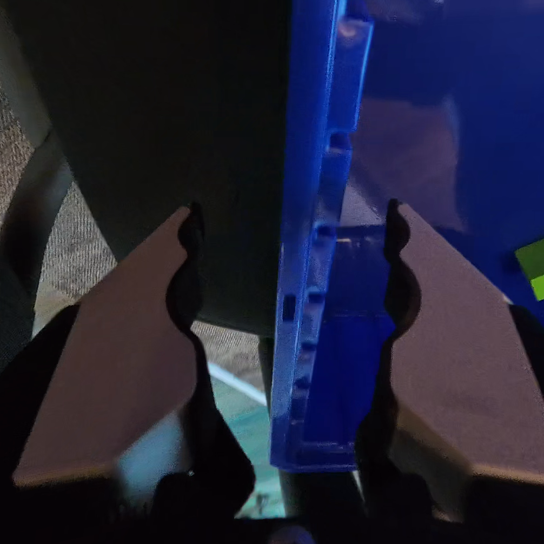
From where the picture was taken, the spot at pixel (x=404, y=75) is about 7.4 inches away.
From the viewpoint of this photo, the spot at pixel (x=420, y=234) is 4.4 inches away.
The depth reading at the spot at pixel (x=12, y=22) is 7.8 inches.
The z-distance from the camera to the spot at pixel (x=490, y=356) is 3.0 inches.
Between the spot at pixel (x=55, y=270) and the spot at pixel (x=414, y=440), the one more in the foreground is the spot at pixel (x=414, y=440).
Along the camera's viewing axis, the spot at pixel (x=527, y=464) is 2.4 inches out.
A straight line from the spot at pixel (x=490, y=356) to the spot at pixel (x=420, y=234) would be 1.7 inches long.
